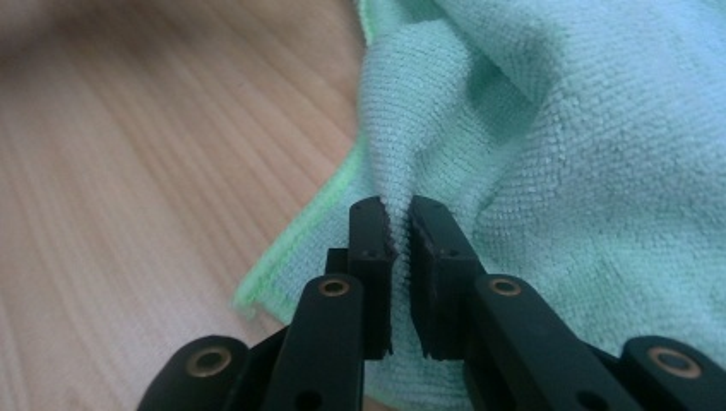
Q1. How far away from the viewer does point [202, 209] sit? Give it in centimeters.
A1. ~13.2cm.

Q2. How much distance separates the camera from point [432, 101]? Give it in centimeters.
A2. ~10.7cm.

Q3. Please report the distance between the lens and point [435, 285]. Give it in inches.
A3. ~2.9in.

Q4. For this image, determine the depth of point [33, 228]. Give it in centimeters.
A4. ~14.1cm.

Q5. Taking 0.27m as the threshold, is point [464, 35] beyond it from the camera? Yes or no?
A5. No.

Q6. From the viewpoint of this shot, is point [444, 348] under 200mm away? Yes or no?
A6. Yes.

